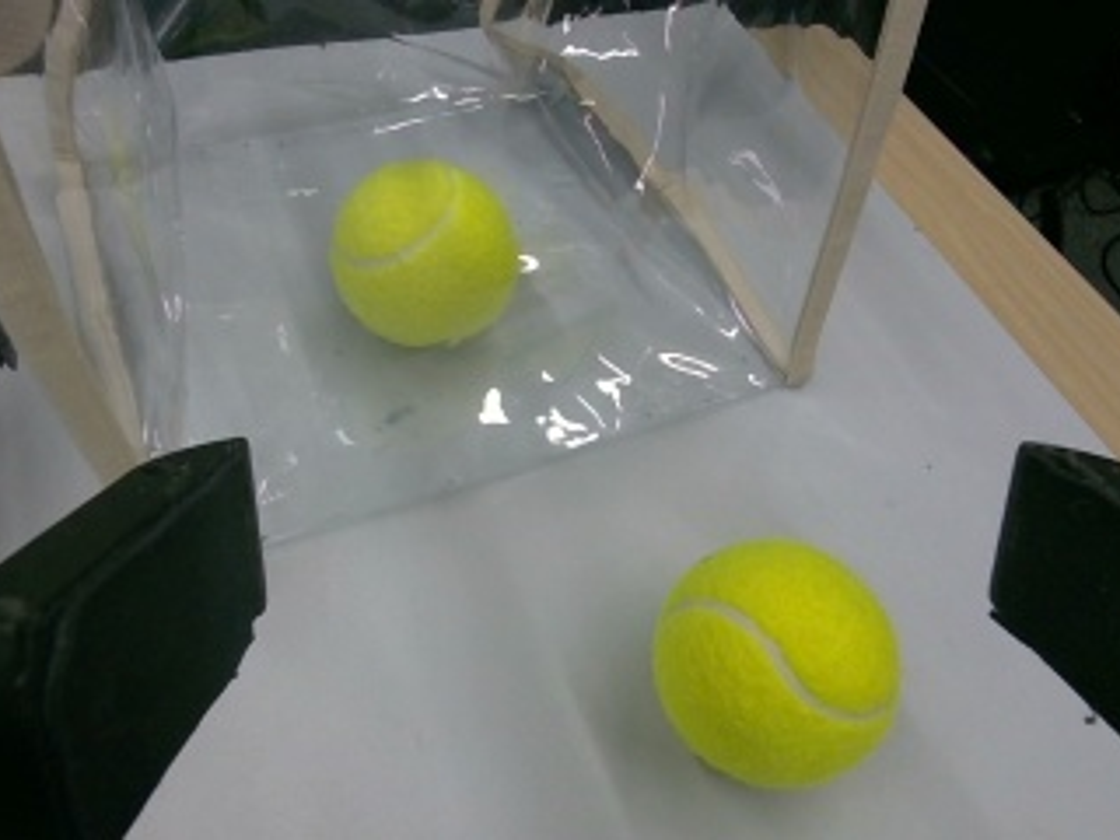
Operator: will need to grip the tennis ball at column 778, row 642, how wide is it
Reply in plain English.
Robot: The tennis ball at column 778, row 642 has a width of 6.1 cm.
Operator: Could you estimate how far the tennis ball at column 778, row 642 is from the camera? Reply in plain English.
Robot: The z-distance from the camera to the tennis ball at column 778, row 642 is 18.6 cm.
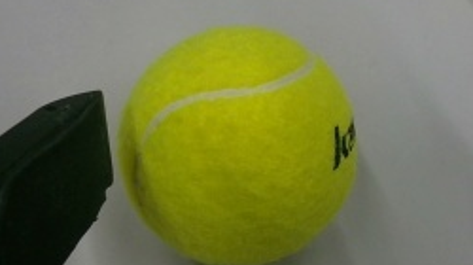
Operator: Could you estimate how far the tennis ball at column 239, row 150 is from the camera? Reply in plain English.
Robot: The z-distance from the camera to the tennis ball at column 239, row 150 is 8.8 cm.
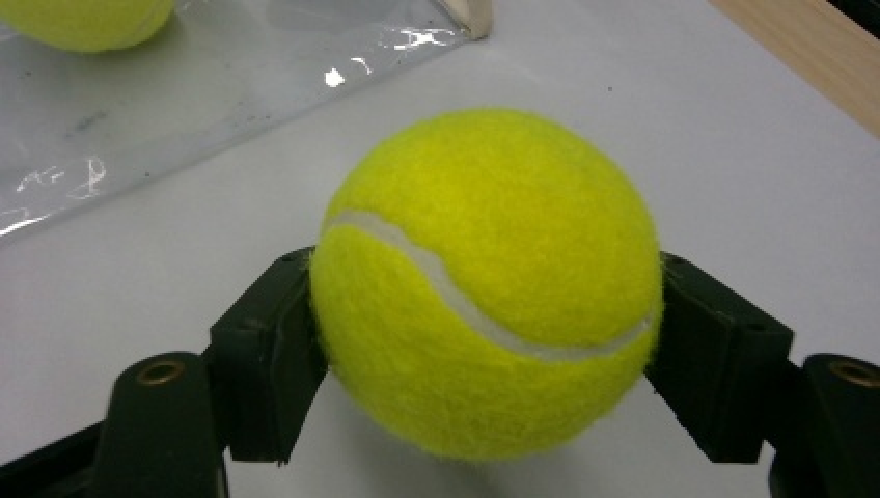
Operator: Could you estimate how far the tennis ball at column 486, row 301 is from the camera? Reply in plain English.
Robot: The z-distance from the camera to the tennis ball at column 486, row 301 is 6.1 cm.
